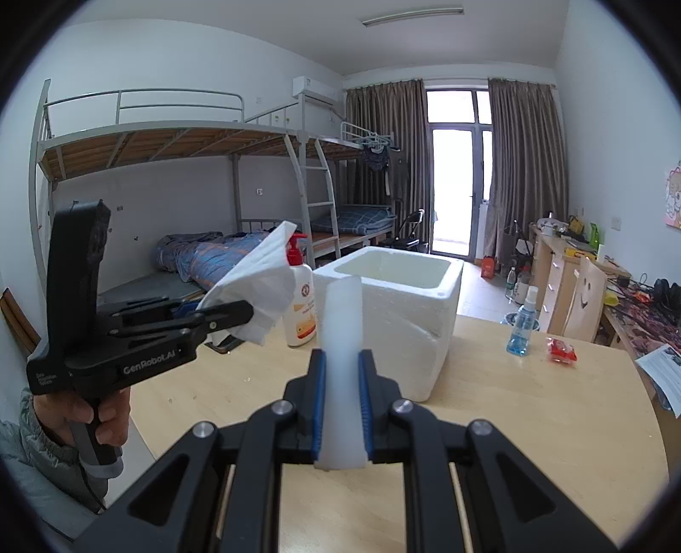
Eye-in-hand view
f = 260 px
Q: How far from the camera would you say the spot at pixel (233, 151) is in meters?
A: 2.17
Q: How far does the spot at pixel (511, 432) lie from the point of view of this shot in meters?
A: 0.25
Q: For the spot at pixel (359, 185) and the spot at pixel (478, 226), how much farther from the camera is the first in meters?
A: 0.64
